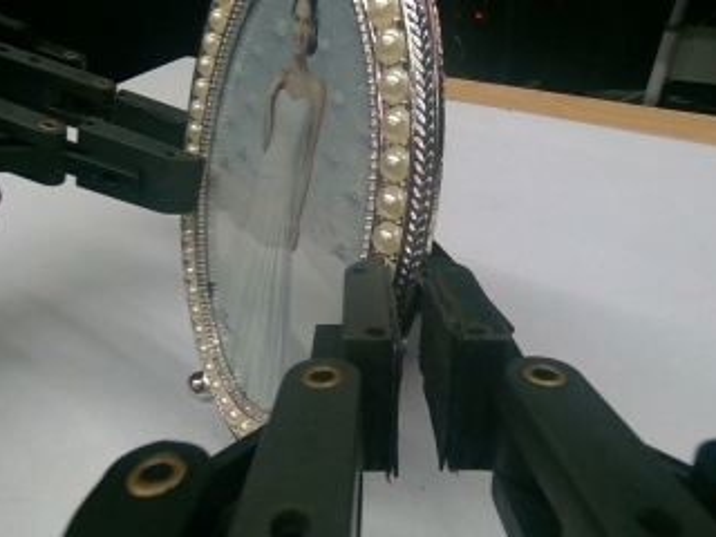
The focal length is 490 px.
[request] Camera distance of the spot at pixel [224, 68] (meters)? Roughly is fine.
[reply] 0.17 m
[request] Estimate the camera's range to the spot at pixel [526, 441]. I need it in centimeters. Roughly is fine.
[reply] 6 cm
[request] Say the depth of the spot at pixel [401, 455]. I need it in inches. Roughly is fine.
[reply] 7 in
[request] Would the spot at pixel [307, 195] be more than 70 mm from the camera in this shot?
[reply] Yes
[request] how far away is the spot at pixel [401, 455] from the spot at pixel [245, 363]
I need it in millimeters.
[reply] 66 mm
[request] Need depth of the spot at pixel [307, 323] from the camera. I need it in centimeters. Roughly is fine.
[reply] 15 cm
